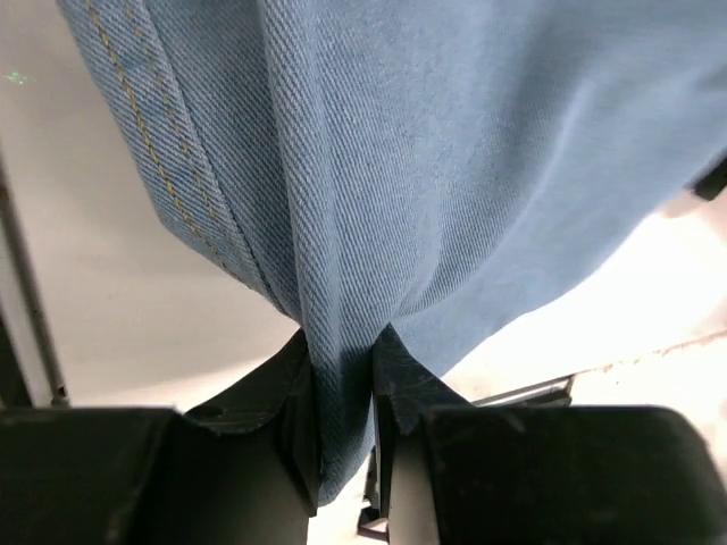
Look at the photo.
Operator: What's the z-distance of the fabric @ <432, 170> from the camera? Answer in inches. Roughly is fine.
Robot: 5 in
Operator: How far off is the surface at <556, 344> from whoever took this picture? Answer in inches. Roughly is fine.
Robot: 14 in
Operator: Estimate the true distance between the surface at <163, 397> and the fabric @ <432, 170>. Answer in inches. Roughly is fine.
Robot: 8 in
Operator: How far back from the lens is the surface at <223, 325>? Answer in inches. Roughly is fine.
Robot: 9 in
